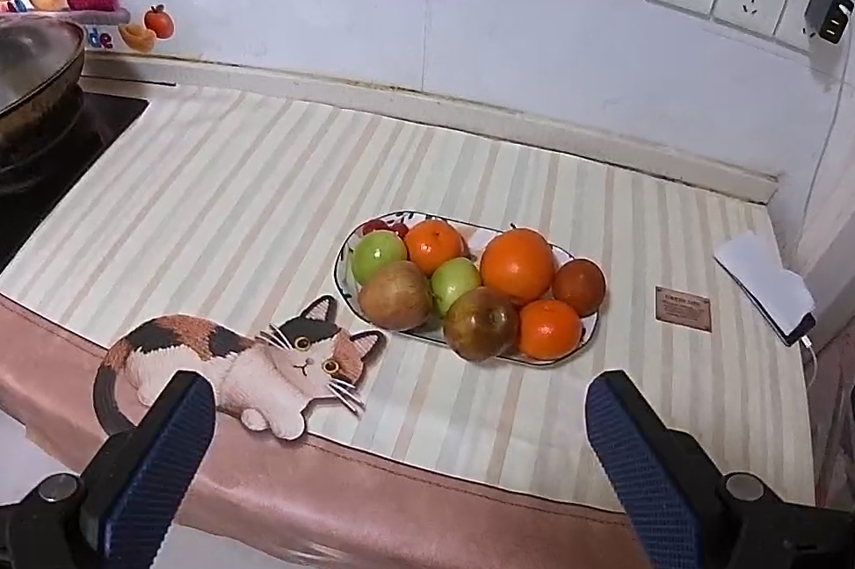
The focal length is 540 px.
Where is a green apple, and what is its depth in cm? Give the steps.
Position in the image: (377, 255)
Endpoints: (348, 270), (399, 238)
Apparent size = √((399 − 348)² + (270 − 238)²) = 60 px
True size ≈ 6.1 cm
Distance = focal length × true size / apparent size = 540 × 6.1 / 60 = 54.9 cm
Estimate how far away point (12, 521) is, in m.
0.061
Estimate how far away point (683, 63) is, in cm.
60.8
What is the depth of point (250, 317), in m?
0.553
